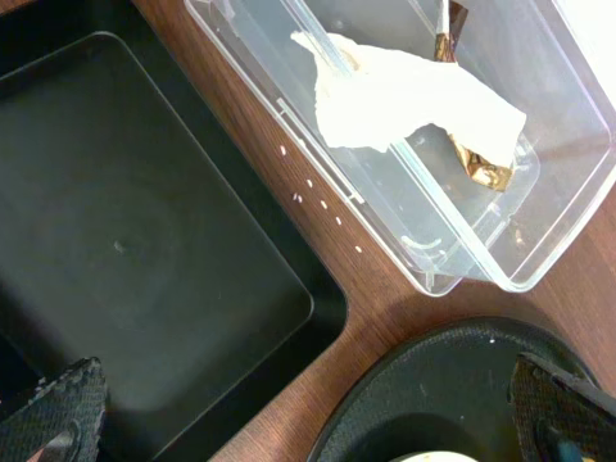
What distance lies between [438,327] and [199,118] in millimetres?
254

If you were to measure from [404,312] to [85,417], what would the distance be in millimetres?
298

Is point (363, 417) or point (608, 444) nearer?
point (608, 444)

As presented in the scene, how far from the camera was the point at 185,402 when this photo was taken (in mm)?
284

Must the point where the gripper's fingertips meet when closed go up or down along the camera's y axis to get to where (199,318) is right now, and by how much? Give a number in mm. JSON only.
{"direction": "down", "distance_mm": 28}

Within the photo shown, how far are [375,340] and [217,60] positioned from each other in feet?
0.824

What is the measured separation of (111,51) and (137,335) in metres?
0.193

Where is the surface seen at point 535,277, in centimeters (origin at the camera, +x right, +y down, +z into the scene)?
(14.7, 3.0, 26.7)

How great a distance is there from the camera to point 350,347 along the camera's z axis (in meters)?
0.333

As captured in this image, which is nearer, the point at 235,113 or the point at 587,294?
the point at 235,113

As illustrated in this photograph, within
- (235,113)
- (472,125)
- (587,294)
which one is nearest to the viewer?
(235,113)

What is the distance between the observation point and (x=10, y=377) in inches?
9.57

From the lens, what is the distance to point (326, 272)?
0.293 meters

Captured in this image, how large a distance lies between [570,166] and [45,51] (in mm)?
401

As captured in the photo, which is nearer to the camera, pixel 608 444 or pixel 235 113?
pixel 608 444

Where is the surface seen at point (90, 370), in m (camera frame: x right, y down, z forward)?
(-0.047, 0.030, 0.089)

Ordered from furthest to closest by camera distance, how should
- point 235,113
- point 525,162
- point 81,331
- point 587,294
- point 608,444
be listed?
point 587,294 > point 525,162 > point 235,113 > point 81,331 > point 608,444

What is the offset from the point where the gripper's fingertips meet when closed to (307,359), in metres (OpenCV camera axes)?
(0.000, 0.055, 0.191)

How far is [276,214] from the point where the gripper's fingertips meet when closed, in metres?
0.208

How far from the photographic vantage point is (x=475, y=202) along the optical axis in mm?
386

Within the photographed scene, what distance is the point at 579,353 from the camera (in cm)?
42.4

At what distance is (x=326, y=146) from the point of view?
13.02 inches

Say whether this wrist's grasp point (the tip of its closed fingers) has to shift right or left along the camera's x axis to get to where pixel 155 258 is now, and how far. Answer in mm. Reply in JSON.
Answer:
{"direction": "left", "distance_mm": 103}

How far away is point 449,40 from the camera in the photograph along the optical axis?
1.099 feet

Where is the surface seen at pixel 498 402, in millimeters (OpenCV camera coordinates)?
(176, 158, 380)

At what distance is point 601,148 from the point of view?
1.078ft

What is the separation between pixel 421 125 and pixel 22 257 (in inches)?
11.77
